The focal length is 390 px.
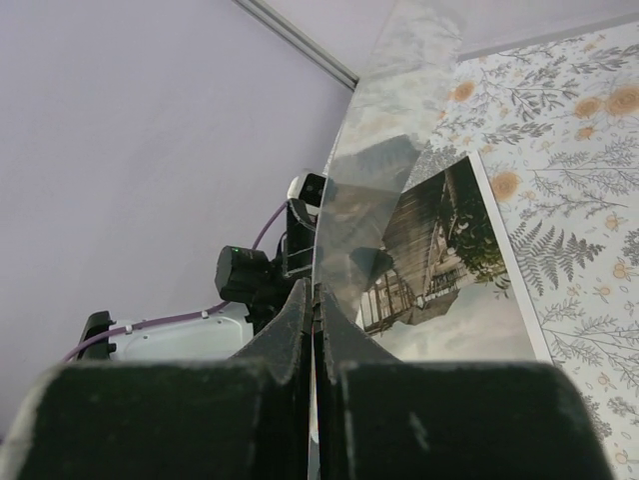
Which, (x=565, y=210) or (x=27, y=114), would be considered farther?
(x=27, y=114)

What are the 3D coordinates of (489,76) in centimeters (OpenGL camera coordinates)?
(29.2, 28.0, -66.0)

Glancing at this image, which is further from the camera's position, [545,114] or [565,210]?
[545,114]

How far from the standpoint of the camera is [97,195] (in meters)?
0.760

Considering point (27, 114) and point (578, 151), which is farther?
point (27, 114)

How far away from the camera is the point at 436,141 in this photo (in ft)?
2.310

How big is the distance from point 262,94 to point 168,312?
0.542m

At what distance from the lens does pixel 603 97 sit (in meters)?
0.504

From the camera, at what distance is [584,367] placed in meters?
0.428

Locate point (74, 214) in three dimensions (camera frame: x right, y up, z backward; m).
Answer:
(-0.466, 0.052, -0.743)

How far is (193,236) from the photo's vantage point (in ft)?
2.886

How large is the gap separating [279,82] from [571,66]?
0.596 metres

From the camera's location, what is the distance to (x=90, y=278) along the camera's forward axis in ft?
2.555

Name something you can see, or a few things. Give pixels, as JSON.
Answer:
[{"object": "clear pane", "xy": [389, 150]}]

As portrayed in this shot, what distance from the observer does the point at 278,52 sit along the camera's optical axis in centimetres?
90.3

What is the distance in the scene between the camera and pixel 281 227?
991mm

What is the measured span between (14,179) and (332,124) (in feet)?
2.283

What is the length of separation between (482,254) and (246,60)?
2.142 ft
